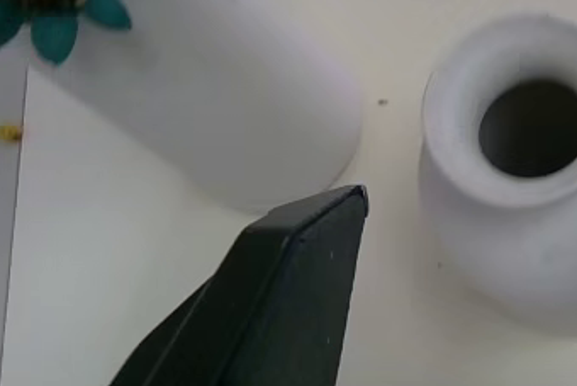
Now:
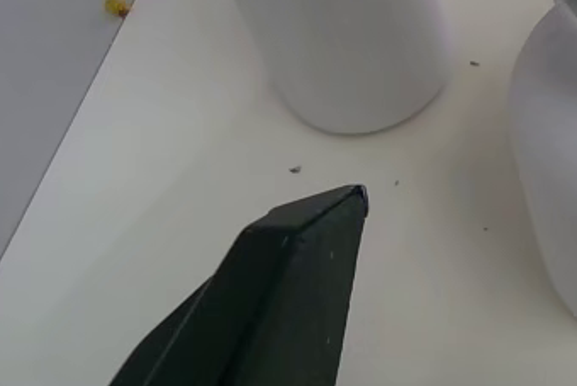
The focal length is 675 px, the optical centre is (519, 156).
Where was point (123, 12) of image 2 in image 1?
[16, 137]
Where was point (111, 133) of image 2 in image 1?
[55, 262]
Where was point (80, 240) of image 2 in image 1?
[67, 375]
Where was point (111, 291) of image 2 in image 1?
out of view
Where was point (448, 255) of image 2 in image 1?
[412, 298]
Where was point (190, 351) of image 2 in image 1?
on the gripper
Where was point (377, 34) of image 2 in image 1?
[282, 124]
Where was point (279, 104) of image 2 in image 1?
[208, 190]
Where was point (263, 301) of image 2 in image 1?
on the gripper
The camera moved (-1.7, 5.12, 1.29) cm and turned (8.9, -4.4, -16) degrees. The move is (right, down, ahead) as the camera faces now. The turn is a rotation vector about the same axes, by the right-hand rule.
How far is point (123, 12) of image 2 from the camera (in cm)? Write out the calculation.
Match in image 1: (16, 137)
Lens distortion: too large to triangulate
Depth: about 35.7 cm
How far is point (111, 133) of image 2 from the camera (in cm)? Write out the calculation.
Match in image 1: (55, 262)
Lens distortion: too large to triangulate
Depth: about 31.5 cm
